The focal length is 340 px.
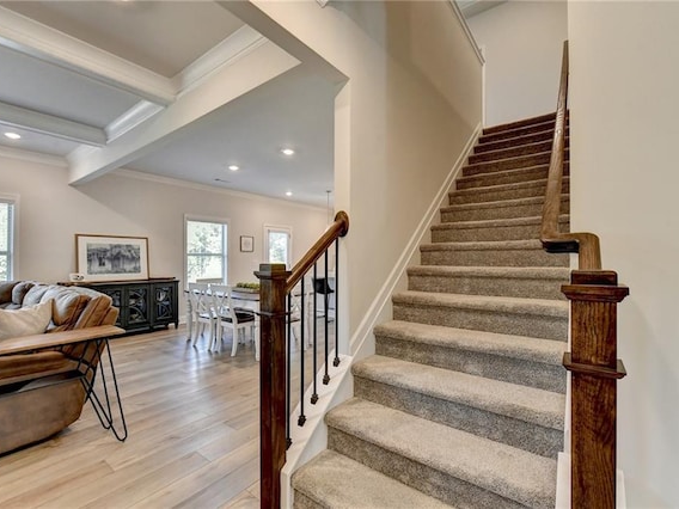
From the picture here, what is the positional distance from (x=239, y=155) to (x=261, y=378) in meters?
3.79

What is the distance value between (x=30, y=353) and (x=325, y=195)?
5951mm

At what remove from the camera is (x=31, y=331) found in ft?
7.35

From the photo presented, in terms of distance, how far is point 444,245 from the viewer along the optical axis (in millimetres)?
2630

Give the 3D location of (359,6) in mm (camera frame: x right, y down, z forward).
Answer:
(114, -1474, 2023)

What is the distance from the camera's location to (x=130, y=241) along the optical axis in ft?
17.5

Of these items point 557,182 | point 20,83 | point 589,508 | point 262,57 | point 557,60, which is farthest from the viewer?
point 557,60

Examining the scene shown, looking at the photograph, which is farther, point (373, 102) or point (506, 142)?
point (506, 142)

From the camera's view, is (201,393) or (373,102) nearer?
(373,102)

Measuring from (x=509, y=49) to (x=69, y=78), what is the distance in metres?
5.78

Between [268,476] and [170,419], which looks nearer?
[268,476]

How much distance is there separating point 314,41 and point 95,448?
2698 millimetres

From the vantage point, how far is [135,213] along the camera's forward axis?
544cm

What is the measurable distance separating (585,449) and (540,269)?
150cm

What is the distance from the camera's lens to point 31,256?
436cm

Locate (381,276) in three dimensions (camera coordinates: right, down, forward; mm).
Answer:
(272, 143, 2222)

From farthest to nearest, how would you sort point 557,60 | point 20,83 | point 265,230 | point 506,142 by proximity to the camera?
point 265,230, point 557,60, point 506,142, point 20,83

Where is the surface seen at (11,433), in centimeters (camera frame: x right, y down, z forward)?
(-199, 108, 198)

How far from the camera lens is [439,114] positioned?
3.07 m

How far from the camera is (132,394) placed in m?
2.84

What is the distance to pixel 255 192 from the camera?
23.5ft

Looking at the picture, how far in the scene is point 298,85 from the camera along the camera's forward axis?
2.70 m

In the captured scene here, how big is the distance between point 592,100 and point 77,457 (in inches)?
127
